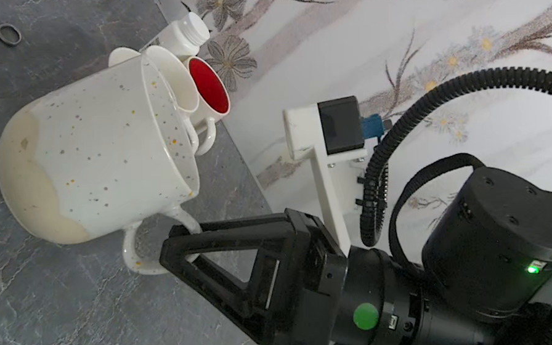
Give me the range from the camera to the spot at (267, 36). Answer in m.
about 0.741 metres

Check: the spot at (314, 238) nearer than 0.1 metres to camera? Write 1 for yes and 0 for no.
0

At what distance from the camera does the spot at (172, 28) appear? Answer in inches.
about 20.0 inches

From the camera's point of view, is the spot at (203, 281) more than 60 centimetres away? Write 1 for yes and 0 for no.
0

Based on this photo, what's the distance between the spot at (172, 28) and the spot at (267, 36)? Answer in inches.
about 10.6 inches

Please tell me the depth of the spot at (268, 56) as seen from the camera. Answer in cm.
about 74.9 centimetres

